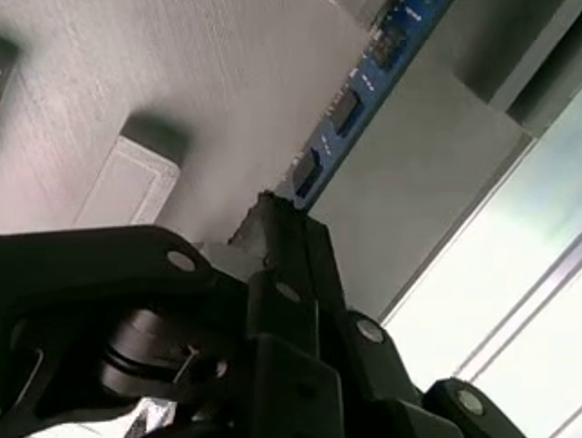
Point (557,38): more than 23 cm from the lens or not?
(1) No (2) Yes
1
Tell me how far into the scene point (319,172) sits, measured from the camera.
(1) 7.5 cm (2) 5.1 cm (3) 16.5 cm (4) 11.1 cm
3
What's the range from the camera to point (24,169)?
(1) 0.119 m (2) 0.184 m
2
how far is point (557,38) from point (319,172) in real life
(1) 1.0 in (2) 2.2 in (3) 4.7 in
2
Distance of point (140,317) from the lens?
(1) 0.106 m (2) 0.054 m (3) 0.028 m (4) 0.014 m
1
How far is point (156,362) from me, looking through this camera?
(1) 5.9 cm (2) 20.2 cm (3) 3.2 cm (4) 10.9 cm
4
